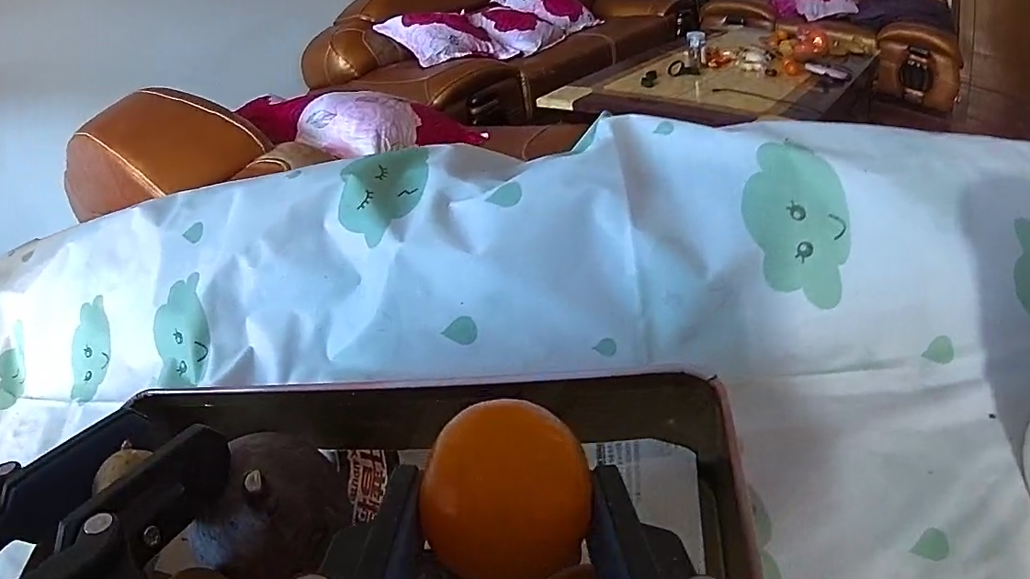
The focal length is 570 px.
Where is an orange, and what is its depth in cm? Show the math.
Pixel: (505, 481)
Edges: (420, 493), (590, 493)
Size in pixels = 590 - 420 = 170 px
True size ≈ 3.3 cm
Depth = focal length * true size / size in pixels = 570 * 3.3 / 170 = 11.1 cm
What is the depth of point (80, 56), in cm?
157.8
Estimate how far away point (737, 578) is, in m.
0.101
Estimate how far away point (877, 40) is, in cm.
215.4
